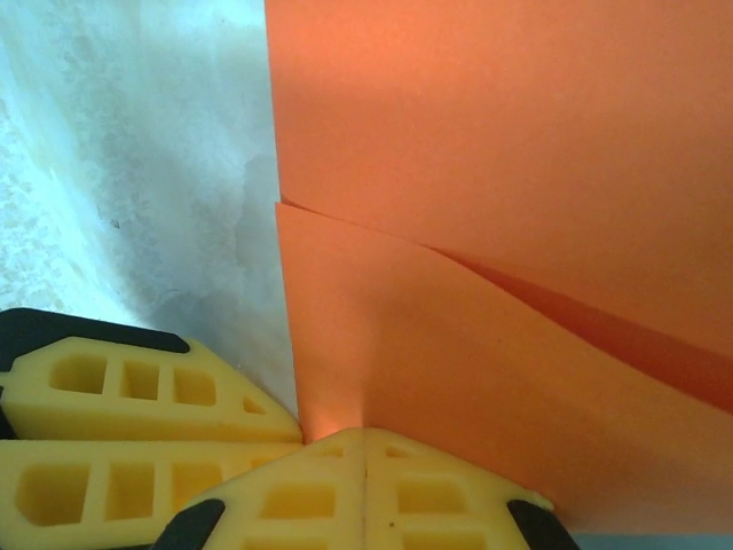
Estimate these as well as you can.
| tool-frame planar gripper move to the orange sheet at pixel <414, 346> | 0.3 in right; 1.2 in up |
